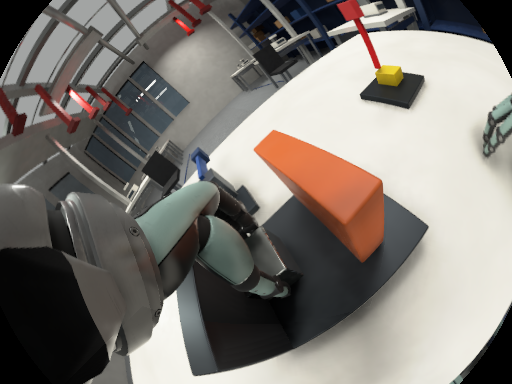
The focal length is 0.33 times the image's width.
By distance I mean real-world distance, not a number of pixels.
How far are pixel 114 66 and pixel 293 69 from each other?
18.005 feet

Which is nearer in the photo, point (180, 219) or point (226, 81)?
point (180, 219)

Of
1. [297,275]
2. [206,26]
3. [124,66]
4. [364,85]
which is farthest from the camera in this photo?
[206,26]

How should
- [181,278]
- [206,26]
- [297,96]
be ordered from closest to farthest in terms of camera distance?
1. [181,278]
2. [297,96]
3. [206,26]

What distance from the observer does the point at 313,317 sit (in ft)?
0.40

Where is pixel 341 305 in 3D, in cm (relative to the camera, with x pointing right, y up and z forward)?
(7.6, -10.1, 11.3)

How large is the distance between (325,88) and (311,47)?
5316 mm

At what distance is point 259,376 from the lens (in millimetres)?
123

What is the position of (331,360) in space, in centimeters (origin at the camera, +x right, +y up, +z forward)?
(7.9, -17.7, 10.0)

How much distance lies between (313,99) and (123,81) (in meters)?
7.05

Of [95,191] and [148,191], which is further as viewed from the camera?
[95,191]

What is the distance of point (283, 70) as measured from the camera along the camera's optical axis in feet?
6.87

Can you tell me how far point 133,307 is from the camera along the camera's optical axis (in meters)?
0.03

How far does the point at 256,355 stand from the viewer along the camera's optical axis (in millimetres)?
80

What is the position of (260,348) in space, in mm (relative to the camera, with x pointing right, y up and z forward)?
(3, -118, 89)

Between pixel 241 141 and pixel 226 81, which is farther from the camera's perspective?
pixel 226 81

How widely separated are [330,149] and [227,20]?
7507mm

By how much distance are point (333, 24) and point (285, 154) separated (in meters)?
4.84

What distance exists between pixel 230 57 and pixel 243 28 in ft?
4.94

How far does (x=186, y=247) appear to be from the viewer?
66 mm

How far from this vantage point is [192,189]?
0.337 feet

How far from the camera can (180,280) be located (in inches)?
2.41

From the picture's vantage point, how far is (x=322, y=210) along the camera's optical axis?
9.3 cm
